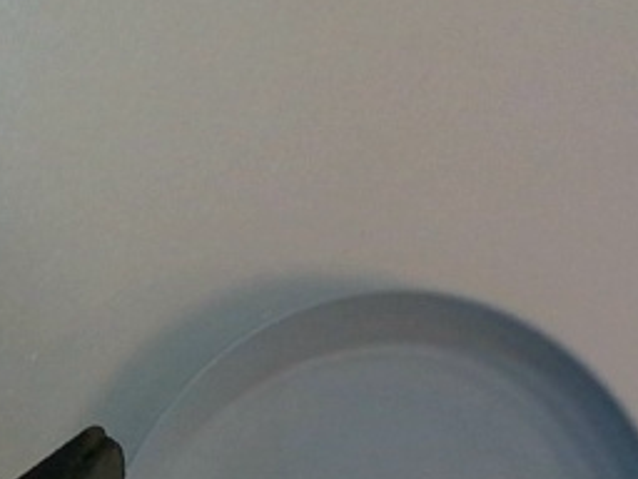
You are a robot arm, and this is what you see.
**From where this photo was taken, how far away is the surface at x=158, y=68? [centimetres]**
About 35.6 cm.

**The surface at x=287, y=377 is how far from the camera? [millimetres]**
About 324 mm.

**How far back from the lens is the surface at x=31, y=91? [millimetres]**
About 340 mm.

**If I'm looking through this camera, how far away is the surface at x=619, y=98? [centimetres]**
About 42.3 cm.

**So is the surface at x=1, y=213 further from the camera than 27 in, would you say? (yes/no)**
No.

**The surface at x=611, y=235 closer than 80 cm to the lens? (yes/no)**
Yes.

